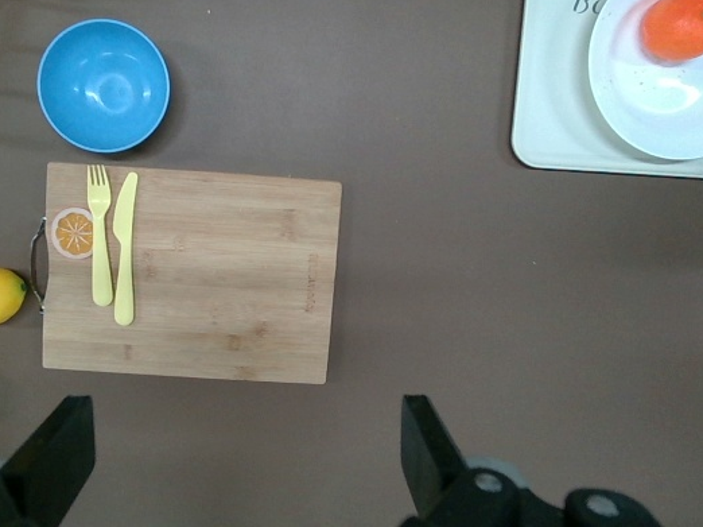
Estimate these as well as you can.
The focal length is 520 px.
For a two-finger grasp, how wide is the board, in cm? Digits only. 23.7
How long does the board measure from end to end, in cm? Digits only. 34.2
